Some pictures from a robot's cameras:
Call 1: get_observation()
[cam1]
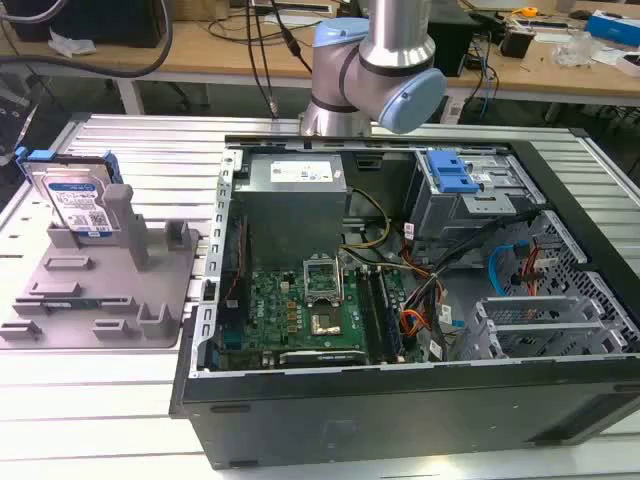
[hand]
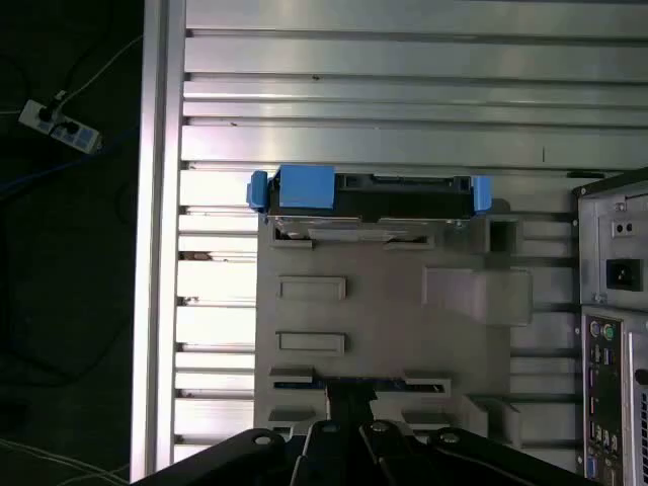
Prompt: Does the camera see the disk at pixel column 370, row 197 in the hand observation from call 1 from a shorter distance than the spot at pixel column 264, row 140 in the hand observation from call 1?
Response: yes

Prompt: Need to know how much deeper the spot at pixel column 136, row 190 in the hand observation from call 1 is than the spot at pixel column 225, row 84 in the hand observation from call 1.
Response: roughly 32.6 in

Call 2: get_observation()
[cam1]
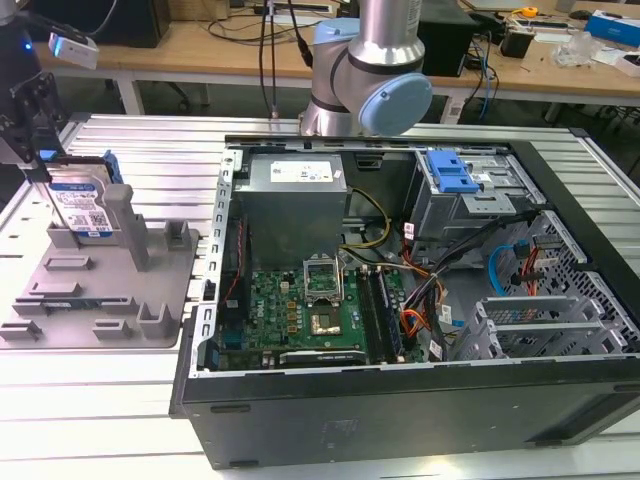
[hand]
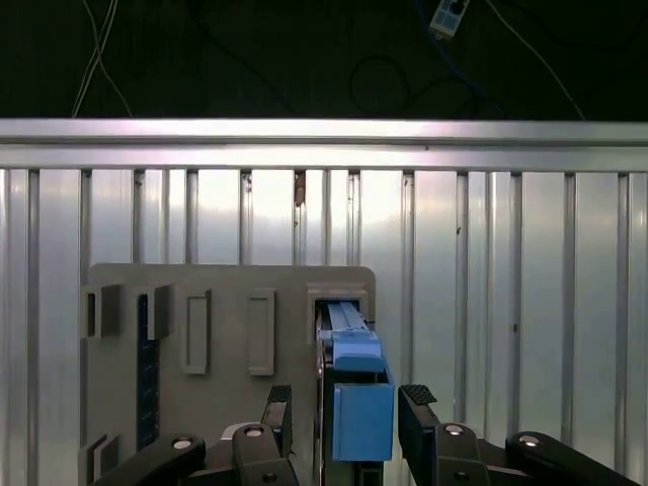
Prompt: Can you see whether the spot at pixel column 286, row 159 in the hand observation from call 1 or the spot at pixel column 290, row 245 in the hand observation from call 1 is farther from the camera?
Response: the spot at pixel column 286, row 159 in the hand observation from call 1

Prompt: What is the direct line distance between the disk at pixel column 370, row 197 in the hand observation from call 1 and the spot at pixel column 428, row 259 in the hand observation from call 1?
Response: roughly 6.5 in

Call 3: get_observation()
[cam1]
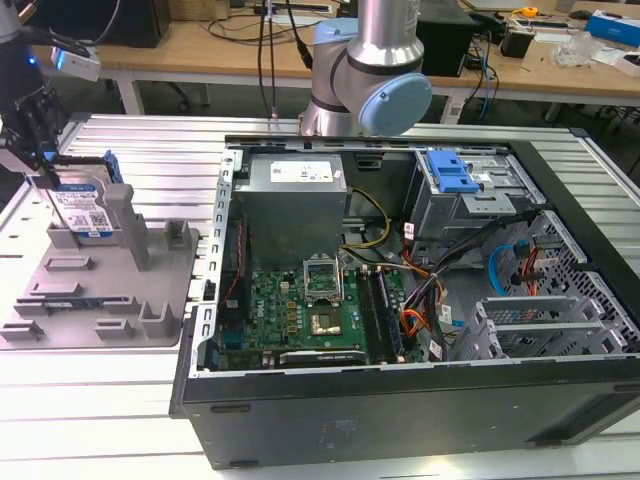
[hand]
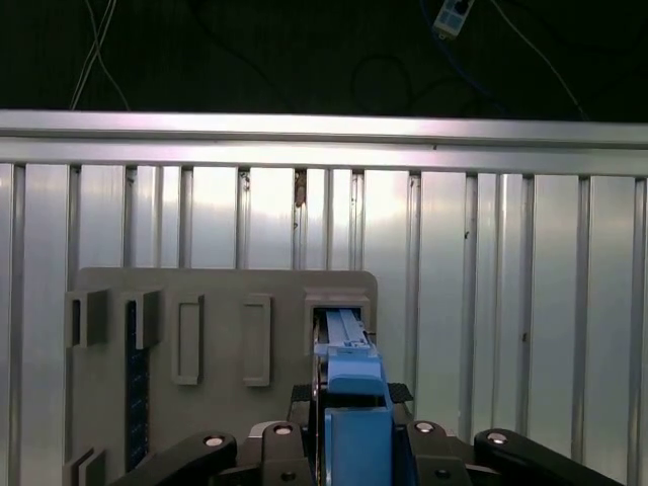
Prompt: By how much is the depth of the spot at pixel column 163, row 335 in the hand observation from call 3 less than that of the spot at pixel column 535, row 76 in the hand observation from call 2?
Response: 33.4 in

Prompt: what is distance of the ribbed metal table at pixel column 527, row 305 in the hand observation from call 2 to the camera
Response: roughly 11.6 in

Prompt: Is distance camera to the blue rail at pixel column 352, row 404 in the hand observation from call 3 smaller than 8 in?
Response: yes

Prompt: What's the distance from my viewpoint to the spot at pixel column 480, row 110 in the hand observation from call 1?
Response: roughly 14.0 in

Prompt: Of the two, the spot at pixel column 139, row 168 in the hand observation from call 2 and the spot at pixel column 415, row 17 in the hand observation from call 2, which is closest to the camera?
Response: the spot at pixel column 139, row 168 in the hand observation from call 2

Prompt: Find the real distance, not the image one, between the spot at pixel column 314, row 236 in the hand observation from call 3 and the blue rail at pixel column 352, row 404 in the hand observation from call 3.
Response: roughly 6.5 in

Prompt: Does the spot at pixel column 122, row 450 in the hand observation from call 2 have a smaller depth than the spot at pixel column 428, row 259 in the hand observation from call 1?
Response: yes

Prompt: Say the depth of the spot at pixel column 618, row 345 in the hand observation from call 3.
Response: roughly 11.0 in

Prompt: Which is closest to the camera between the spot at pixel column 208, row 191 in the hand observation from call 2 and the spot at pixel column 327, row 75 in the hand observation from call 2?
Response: the spot at pixel column 208, row 191 in the hand observation from call 2

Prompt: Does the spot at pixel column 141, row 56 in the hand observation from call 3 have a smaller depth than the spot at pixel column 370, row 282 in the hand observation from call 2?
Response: no

